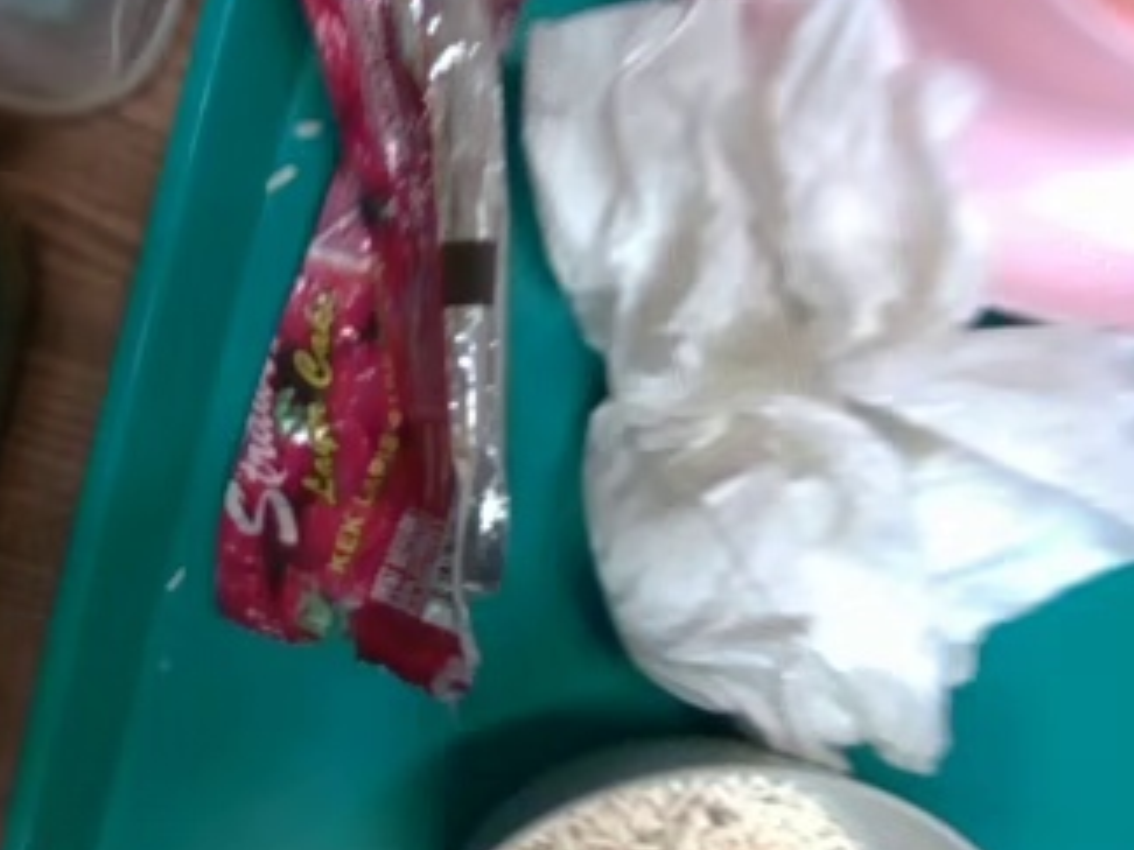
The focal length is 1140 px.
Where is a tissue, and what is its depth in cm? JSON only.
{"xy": [876, 470], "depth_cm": 17.1}
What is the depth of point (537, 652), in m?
0.23
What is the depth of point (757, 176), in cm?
17.1
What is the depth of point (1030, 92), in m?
0.18
